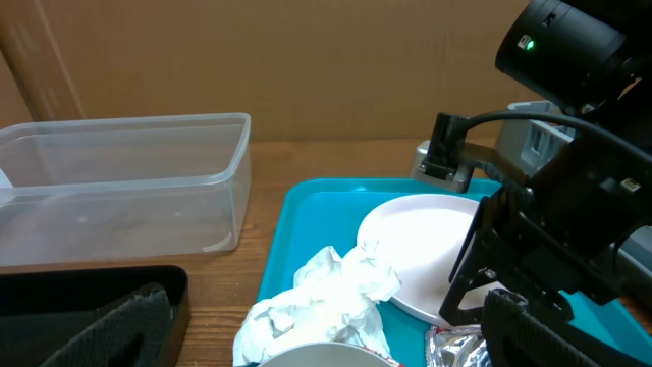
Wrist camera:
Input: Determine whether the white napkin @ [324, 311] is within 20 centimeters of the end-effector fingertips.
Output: Yes
